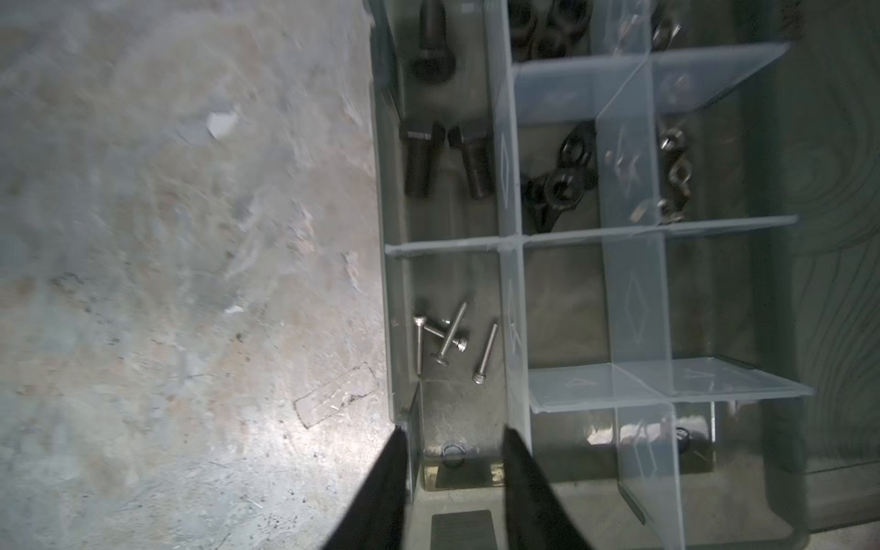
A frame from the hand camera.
Operator: Is the black bolt @ (x=469, y=136) leftwards compared to the claw? True or false?
Robot: false
Operator: Is the gripper more to the left than the thin silver screw @ (x=420, y=319) is? True or false?
Robot: false
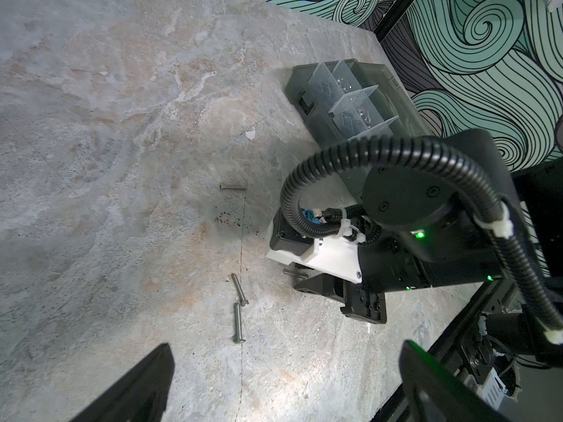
Operator: Is the screw @ (x=239, y=339) leftwards compared to the claw? True or false?
Robot: true
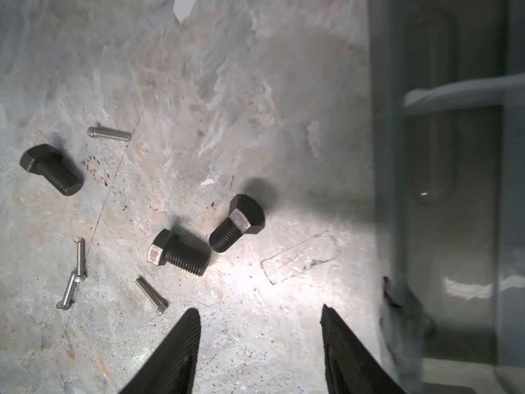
Operator: Is the thin silver screw @ (x=80, y=274) leftwards compared to the claw? True or false?
Robot: true
